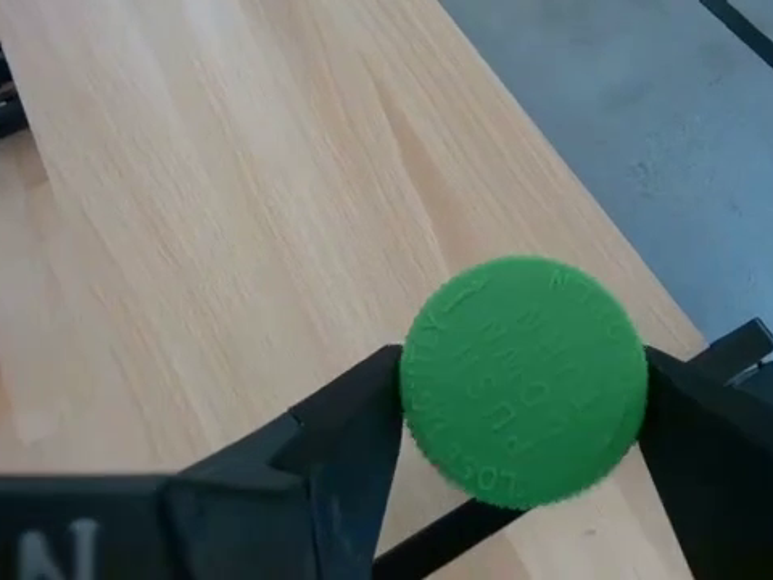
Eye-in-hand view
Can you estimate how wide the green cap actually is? Approximately 4.2 centimetres.
